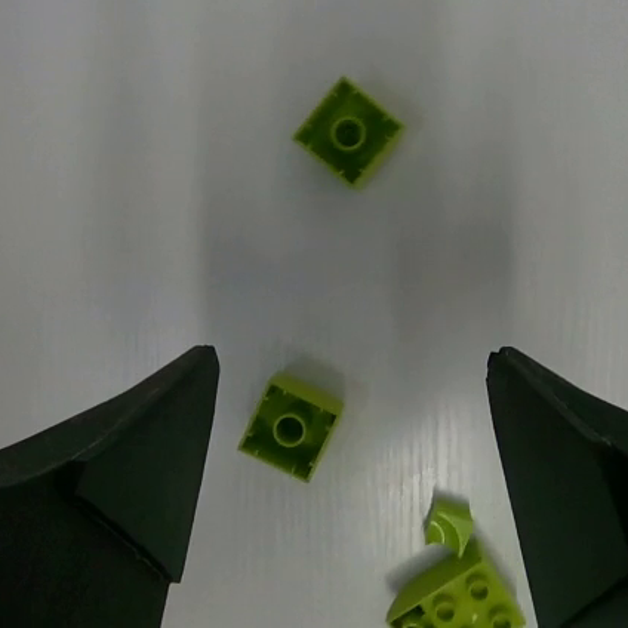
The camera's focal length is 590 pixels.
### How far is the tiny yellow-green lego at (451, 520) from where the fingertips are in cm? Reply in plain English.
12.6 centimeters, roughly.

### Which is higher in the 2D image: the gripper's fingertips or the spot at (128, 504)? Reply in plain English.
In the 2D image, the gripper's fingertips appear higher than the spot at (128, 504).

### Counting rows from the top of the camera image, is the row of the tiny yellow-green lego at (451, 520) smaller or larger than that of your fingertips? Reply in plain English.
The row number is larger for the tiny yellow-green lego at (451, 520).

